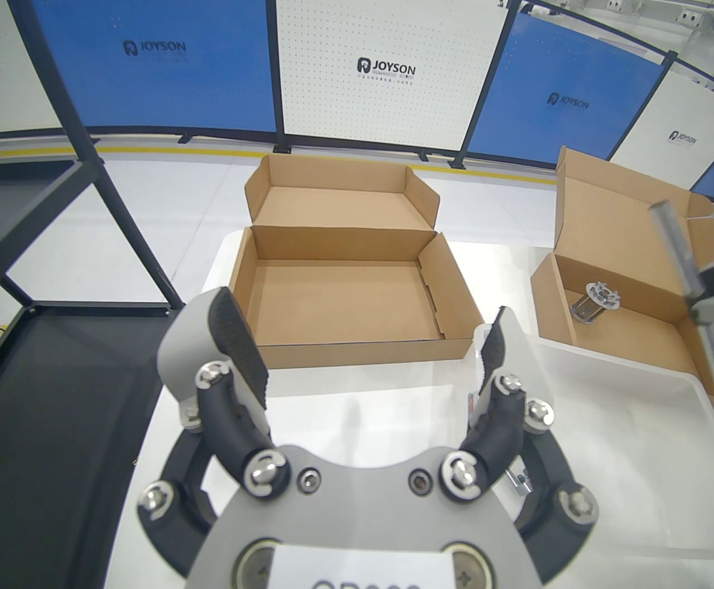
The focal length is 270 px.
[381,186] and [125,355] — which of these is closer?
[125,355]

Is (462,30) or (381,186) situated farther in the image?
(462,30)

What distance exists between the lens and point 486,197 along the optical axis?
76.61 inches

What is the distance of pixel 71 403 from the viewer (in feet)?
1.24

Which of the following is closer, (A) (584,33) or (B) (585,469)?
(B) (585,469)

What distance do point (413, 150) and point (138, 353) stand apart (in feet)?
7.40

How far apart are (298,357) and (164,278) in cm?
39.0

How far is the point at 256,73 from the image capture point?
1628mm

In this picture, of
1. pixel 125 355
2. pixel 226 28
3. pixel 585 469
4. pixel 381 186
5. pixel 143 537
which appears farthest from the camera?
pixel 226 28

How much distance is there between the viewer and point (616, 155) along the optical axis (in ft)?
7.09

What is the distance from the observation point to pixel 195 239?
1318 millimetres

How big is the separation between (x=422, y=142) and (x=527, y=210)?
0.95 m

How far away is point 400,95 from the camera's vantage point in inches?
71.30

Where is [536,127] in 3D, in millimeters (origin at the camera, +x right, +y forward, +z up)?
(1445, 1997, 1330)

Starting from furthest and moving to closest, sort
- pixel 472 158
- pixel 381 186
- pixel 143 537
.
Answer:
pixel 472 158
pixel 381 186
pixel 143 537

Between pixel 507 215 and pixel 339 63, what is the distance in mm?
1503

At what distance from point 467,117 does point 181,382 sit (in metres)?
2.49

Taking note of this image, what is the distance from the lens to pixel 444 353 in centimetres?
35.6

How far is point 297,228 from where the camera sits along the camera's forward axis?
43.3 cm

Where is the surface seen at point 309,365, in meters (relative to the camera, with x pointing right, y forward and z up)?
(-0.054, 0.340, -0.088)

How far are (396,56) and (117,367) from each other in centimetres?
215.7

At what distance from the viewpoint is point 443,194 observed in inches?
74.59

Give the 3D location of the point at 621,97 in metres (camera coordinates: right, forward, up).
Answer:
(2.079, 1.806, 1.539)
